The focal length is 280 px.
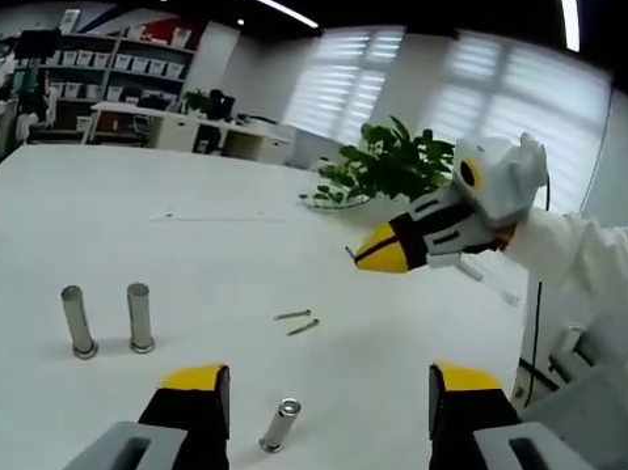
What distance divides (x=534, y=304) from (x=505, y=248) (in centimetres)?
220.2

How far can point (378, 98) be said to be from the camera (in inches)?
110.57

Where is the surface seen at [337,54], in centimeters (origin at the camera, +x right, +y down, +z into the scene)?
(30.6, -256.4, 332.1)

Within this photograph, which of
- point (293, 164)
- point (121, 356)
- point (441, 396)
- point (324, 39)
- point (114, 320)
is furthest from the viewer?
point (324, 39)

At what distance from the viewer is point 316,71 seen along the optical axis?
3596 mm

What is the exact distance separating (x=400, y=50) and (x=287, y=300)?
10.810 feet

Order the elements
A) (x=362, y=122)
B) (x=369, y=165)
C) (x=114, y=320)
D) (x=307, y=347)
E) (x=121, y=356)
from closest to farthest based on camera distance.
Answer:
(x=121, y=356), (x=114, y=320), (x=307, y=347), (x=369, y=165), (x=362, y=122)

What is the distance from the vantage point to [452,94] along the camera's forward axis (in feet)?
7.205

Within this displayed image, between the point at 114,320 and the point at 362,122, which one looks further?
the point at 362,122

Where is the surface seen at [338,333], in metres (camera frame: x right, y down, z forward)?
(0.031, 0.122, 0.330)

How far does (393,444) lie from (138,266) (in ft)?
1.154

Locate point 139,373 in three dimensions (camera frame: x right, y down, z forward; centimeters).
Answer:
(-14.9, 11.4, 17.9)

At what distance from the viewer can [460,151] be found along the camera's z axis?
8.40 inches

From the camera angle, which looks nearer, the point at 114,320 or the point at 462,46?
the point at 114,320

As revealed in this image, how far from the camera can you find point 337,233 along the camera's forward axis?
0.677 metres

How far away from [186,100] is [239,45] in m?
2.639

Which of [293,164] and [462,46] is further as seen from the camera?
[462,46]

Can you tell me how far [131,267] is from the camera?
0.296 meters

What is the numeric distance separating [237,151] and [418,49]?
254.4 centimetres

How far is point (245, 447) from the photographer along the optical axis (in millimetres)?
159

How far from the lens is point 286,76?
4090 millimetres

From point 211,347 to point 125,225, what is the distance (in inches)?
10.70

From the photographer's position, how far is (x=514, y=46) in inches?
65.11
